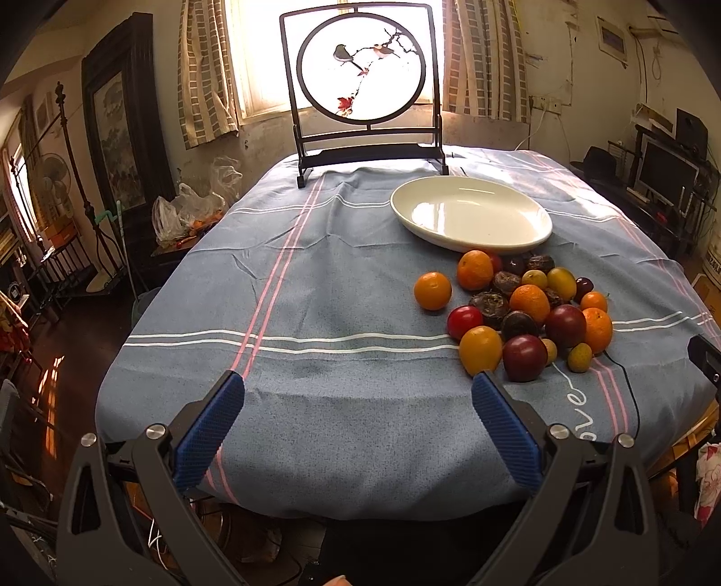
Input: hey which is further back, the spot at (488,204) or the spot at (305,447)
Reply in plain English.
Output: The spot at (488,204) is farther.
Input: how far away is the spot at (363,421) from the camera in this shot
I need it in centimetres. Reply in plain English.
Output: That's 17.9 cm.
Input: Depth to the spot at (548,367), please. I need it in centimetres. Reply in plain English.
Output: About 19.9 cm.
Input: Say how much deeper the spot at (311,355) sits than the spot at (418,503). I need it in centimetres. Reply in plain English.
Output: 10.4 cm more distance.
